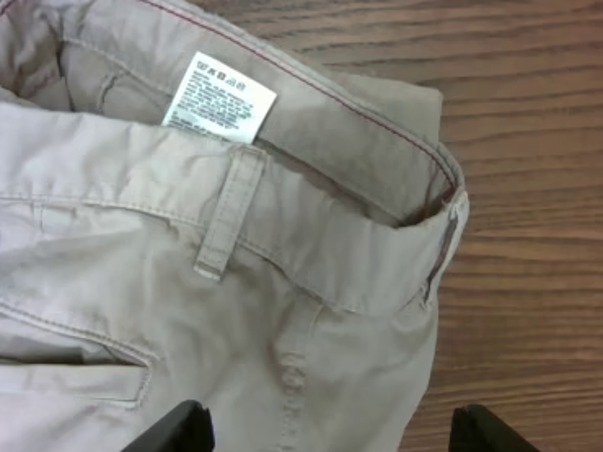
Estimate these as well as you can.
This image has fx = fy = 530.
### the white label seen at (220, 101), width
1.5 in

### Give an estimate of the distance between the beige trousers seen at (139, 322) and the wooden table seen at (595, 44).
10.0 in

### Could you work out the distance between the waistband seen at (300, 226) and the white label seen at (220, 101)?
2.6 in

